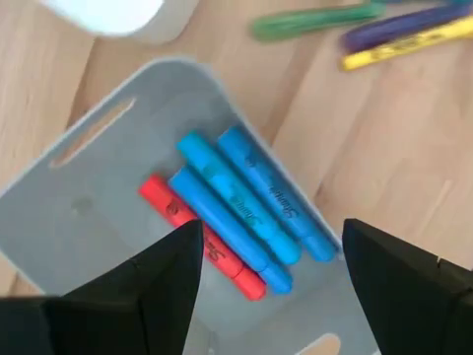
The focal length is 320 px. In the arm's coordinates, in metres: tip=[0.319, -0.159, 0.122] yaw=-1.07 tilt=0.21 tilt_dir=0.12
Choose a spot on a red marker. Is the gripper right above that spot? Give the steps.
Red marker: at (156, 191)
Going straight down, the gripper lands at: (250, 183)
Offset right in the picture ≈ -0.064 m
Offset up in the picture ≈ -0.006 m
Picture right, in the arm's axes = (cos(yaw), sin(yaw)) = (cos(-1.07), sin(-1.07)) = (0.480, -0.877)
Picture up, in the arm's axes = (-sin(yaw), cos(yaw)) = (0.877, 0.480)
Move = offset right × picture right + offset up × picture up = -0.064 × (0.480, -0.877) + (-0.006) × (0.877, 0.480) = (-0.036, 0.053) m
Goal = tip + move = (0.319, -0.159) + (-0.036, 0.053) = (0.283, -0.106) m
Distance to move = √((-0.036)² + 0.053²) = 0.064 m
Lined up (within 0.02 m)? 0.064 ≥ 0.02, so no
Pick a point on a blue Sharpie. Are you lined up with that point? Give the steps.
Blue Sharpie: at (240, 149)
Going straight down, the gripper lands at: (250, 183)
Offset right in the picture ≈ -0.006 m
Offset up in the picture ≈ 0.024 m
Picture right, in the arm's axes = (cos(yaw), sin(yaw)) = (cos(-1.07), sin(-1.07)) = (0.480, -0.877)
Picture up, in the arm's axes = (-sin(yaw), cos(yaw)) = (0.877, 0.480)
Move = offset right × picture right + offset up × picture up = -0.006 × (0.480, -0.877) + 0.024 × (0.877, 0.480) = (0.018, 0.017) m
Goal = tip + move = (0.319, -0.159) + (0.018, 0.017) = (0.337, -0.142) m
Distance to move = √(0.018² + 0.017²) = 0.025 m
Lined up (within 0.02 m)? 0.025 ≥ 0.02, so no
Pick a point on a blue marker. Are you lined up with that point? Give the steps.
Blue marker: at (188, 185)
Going straight down, the gripper lands at: (250, 183)
Offset right in the picture ≈ -0.042 m
Offset up in the picture ≈ -0.001 m
Picture right, in the arm's axes = (cos(yaw), sin(yaw)) = (cos(-1.07), sin(-1.07)) = (0.480, -0.877)
Picture up, in the arm's axes = (-sin(yaw), cos(yaw)) = (0.877, 0.480)
Move = offset right × picture right + offset up × picture up = -0.042 × (0.480, -0.877) + (-0.001) × (0.877, 0.480) = (-0.021, 0.036) m
Goal = tip + move = (0.319, -0.159) + (-0.021, 0.036) = (0.298, -0.123) m
Distance to move = √((-0.021)² + 0.036²) = 0.042 m
Lined up (within 0.02 m)? 0.042 ≥ 0.02, so no
